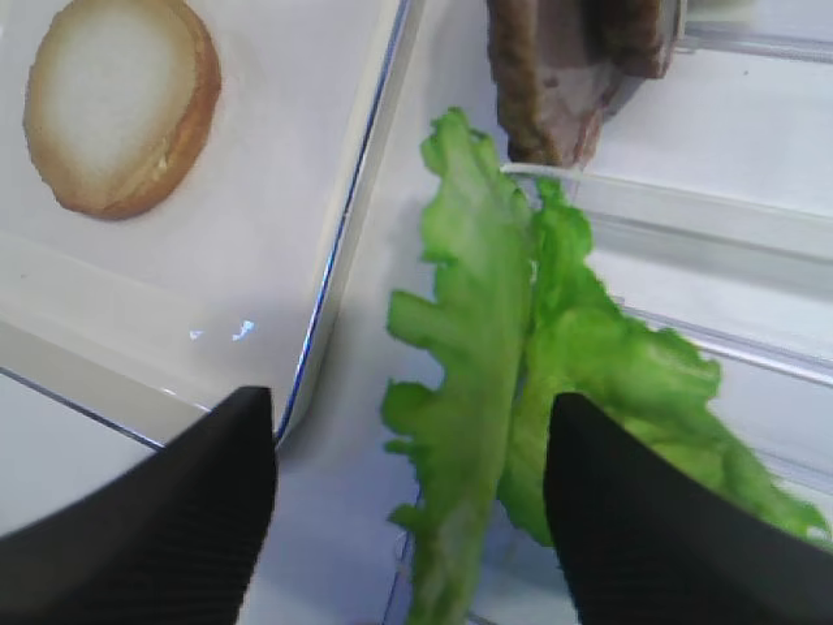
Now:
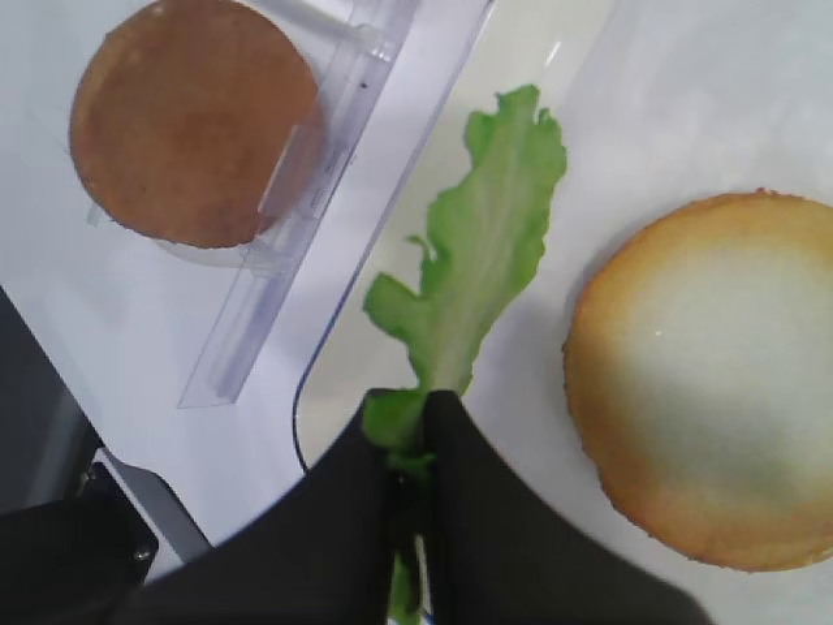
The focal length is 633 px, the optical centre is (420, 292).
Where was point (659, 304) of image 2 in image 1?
[61, 65]
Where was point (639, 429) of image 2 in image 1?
[63, 146]
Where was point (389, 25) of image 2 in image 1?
out of view
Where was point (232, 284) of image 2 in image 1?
out of view
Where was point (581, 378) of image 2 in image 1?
[31, 133]
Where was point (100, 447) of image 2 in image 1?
out of view
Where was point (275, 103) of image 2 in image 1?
out of view
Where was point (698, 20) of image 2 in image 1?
out of view
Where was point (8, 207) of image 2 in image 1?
out of view
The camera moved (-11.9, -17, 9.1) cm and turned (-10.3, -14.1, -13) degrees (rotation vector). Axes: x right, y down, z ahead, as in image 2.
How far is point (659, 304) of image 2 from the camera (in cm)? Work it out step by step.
In image 1: (61, 65)
Lens distortion: small
Without the rotation = (61, 65) rotated by (10.3, 14.1, 13) degrees = (292, -104)
Disparity in y = -104 − 304 = -408 px
Pixels from centre = -104 − 292 = -396 px
Depth = (focal length × move down − pixels from centre × move ahead) ÷ disparity = (633 × (-17) − (-396) × 9.1) ÷ (-408) = (-10761 − (-3603.6)) ÷ (-408) = -7157.4 ÷ (-408) = 17.5 cm
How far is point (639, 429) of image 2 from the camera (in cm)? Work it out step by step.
In image 1: (63, 146)
Lens distortion: small
Without the rotation = (63, 146) rotated by (10.3, 14.1, 13) degrees = (281, -19)
Disparity in y = -19 − 429 = -448 px
Pixels from centre = -19 − 292 = -311 px
Depth = (focal length × move down − pixels from centre × move ahead) ÷ disparity = (633 × (-17) − (-311) × 9.1) ÷ (-448) = (-10761 − (-2830.1)) ÷ (-448) = -7930.9 ÷ (-448) = 17.7 cm
